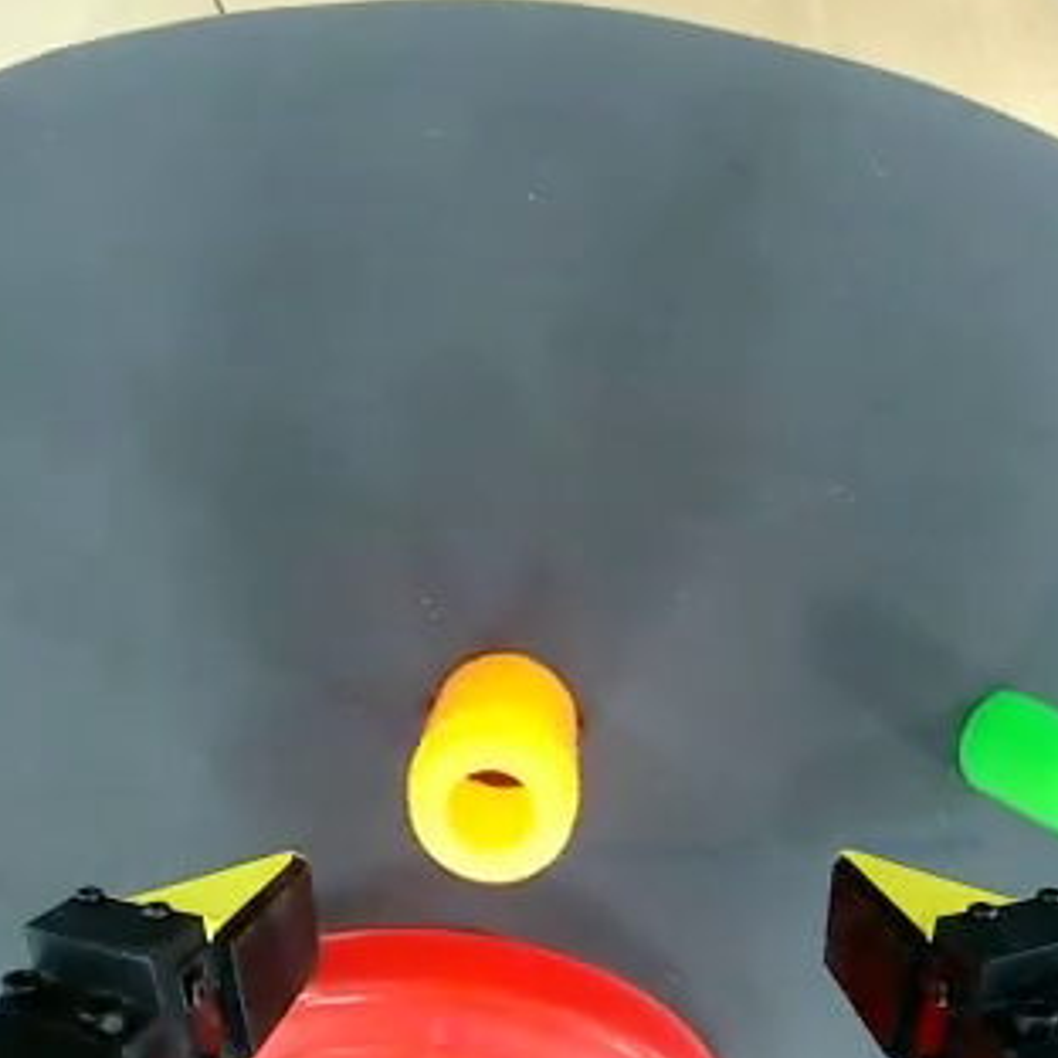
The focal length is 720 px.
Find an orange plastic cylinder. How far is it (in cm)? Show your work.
Pixel: (490, 788)
Endpoints: (412, 769), (578, 769)
Span in pixels = 578 - 412 = 166 px
Real span: about 2.6 cm
Distance = focal length * real span / span in pixels = 720 * 2.6 / 166 = 11.3 cm
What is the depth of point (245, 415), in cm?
14.8
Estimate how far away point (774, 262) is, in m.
0.153
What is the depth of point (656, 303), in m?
0.152
